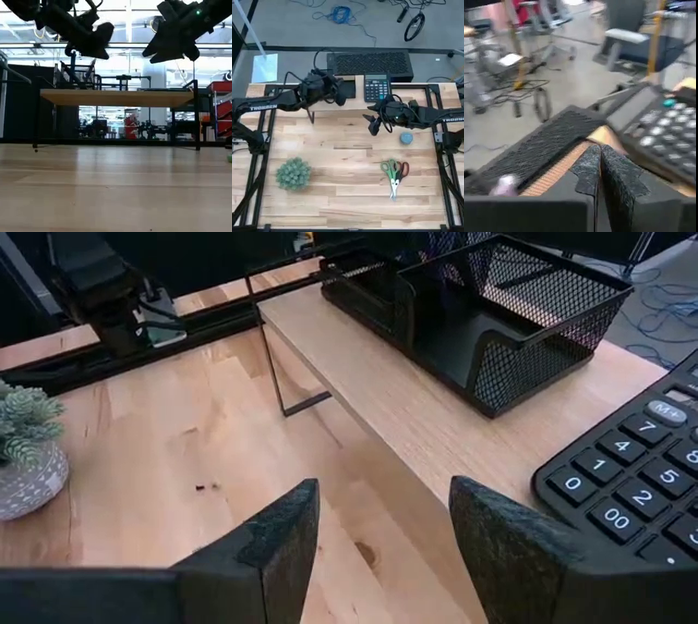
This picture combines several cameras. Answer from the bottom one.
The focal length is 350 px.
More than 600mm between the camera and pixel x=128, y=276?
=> No.
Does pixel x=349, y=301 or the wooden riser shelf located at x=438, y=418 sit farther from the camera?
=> Pixel x=349, y=301.
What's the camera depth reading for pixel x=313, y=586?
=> 299mm.
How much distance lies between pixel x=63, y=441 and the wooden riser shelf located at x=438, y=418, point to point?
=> 457mm.
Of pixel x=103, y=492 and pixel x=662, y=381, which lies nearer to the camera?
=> Pixel x=662, y=381.
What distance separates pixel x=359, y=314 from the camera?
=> 293mm.
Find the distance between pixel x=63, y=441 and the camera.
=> 429mm.
